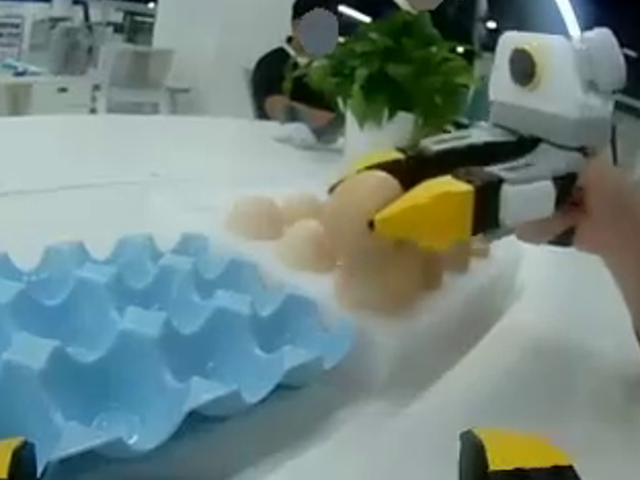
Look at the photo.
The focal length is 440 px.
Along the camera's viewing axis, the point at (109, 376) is 14.8cm out.
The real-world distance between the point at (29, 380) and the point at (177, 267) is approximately 10.9cm.
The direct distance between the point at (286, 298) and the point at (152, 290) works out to 6.8cm.
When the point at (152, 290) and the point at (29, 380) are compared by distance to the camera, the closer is the point at (29, 380).
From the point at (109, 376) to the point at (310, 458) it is 9.0cm.
